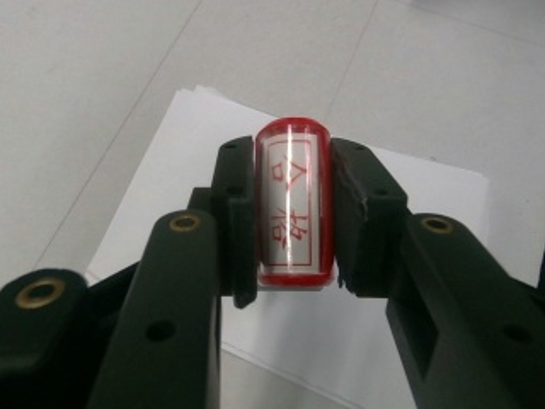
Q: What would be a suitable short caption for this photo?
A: Robot gripper at work above white paper
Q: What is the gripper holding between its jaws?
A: A red cylinder with a white label
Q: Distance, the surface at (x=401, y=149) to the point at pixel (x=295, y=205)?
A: 3.8in
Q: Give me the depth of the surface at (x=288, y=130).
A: 4.1in
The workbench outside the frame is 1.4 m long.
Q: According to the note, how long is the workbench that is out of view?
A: 1.4 m
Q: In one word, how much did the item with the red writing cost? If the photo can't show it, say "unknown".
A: Unknown
